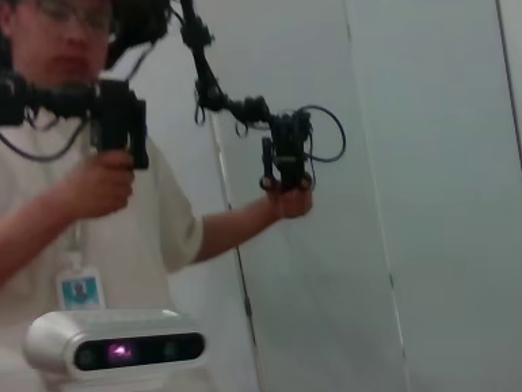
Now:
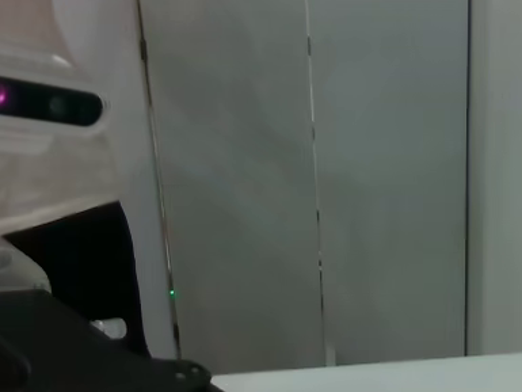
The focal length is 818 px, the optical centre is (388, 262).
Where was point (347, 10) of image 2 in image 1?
[421, 241]
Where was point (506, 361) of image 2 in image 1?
out of view
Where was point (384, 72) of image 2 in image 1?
[461, 290]
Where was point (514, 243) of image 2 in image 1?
out of view
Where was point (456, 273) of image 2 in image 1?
out of view
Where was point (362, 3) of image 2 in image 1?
[433, 233]
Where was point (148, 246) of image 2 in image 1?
out of view
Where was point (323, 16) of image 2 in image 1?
[400, 250]
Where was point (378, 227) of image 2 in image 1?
out of view
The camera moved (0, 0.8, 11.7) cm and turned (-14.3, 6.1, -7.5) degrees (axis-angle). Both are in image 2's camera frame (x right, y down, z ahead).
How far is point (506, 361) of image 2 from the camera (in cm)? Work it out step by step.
In image 1: out of view, so can't triangulate
Depth ≈ 68.0 cm
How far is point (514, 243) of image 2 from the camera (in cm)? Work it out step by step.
In image 1: out of view, so can't triangulate
Depth ≈ 180.8 cm
